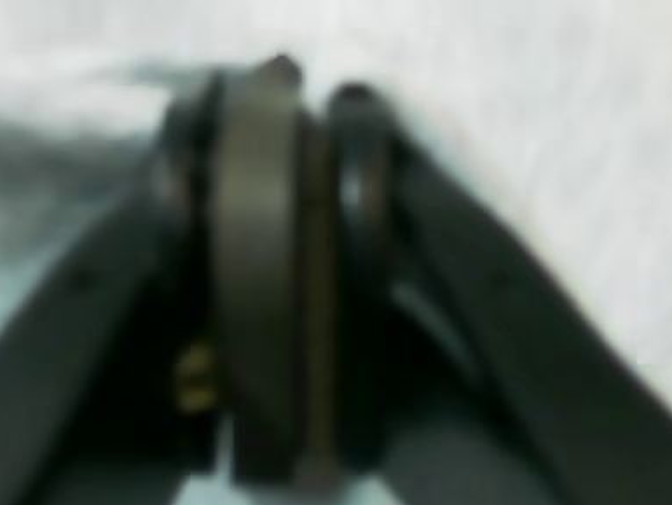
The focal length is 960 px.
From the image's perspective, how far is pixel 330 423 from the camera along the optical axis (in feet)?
0.328

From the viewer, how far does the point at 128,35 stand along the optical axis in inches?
7.51

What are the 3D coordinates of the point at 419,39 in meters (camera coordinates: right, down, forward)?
(0.017, -0.044, 0.195)

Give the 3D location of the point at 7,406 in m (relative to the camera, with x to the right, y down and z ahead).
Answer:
(-0.024, 0.011, 0.070)

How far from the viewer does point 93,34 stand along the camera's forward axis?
0.190 metres

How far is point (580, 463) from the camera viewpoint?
0.213ft

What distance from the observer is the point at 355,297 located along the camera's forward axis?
9.7 cm

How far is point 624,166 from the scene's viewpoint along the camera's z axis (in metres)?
0.196

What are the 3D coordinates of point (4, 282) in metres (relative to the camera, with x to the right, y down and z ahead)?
(-0.059, 0.005, 0.167)

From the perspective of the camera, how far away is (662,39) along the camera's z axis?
0.199 meters

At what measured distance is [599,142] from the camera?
0.196m

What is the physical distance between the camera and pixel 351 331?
0.098 meters
